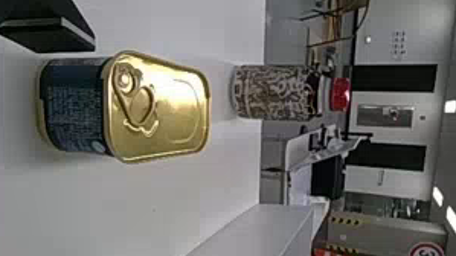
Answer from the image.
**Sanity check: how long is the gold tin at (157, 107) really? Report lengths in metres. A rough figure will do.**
0.11

